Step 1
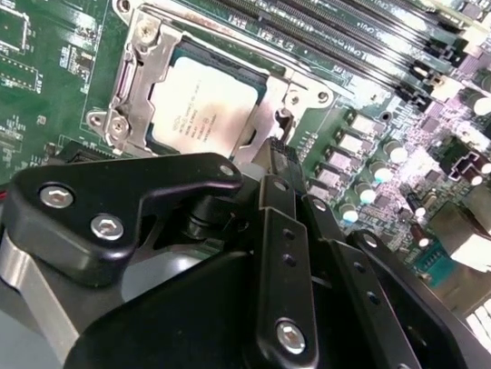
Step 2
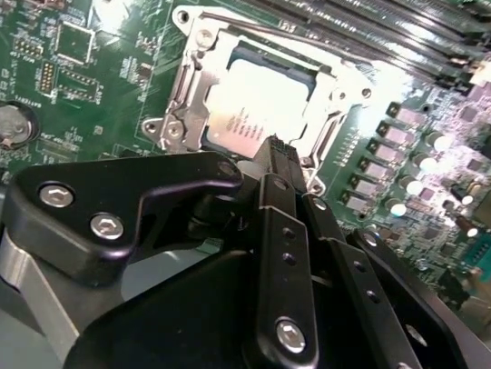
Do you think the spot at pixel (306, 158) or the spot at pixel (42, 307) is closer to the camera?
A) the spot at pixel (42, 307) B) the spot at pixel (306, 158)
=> A)
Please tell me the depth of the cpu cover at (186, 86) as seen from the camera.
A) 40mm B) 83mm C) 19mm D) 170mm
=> D)
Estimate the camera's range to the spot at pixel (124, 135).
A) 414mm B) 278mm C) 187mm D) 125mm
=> C)
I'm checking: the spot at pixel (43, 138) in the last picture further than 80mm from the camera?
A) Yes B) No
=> A)
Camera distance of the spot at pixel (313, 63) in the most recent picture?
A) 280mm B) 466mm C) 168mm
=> C)
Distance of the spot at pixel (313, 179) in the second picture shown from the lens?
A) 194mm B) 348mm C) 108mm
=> A)
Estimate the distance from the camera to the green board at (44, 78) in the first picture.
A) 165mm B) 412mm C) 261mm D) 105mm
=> A)
